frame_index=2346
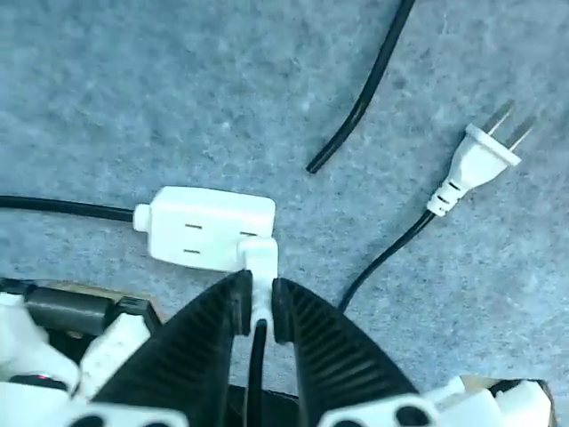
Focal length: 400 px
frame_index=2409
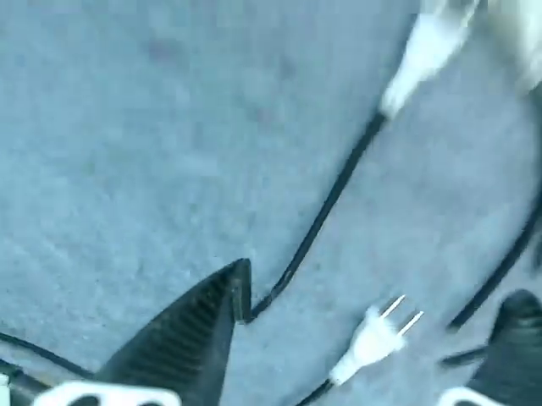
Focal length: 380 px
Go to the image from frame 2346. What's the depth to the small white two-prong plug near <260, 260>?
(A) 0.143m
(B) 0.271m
(A) 0.143m
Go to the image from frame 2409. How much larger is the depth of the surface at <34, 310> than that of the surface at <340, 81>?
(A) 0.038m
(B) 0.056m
(A) 0.038m
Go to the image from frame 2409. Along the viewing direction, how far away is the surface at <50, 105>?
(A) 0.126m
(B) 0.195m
(B) 0.195m
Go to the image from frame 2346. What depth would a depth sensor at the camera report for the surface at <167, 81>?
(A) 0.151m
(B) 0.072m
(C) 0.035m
(A) 0.151m
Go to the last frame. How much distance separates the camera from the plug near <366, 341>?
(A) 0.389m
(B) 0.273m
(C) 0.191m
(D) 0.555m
(C) 0.191m
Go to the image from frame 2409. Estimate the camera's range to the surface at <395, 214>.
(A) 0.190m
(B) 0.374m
(A) 0.190m
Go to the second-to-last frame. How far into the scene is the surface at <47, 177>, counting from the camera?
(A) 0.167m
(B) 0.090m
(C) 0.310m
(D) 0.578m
(A) 0.167m
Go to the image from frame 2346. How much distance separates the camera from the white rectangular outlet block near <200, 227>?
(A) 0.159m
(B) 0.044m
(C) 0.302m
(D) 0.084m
(A) 0.159m
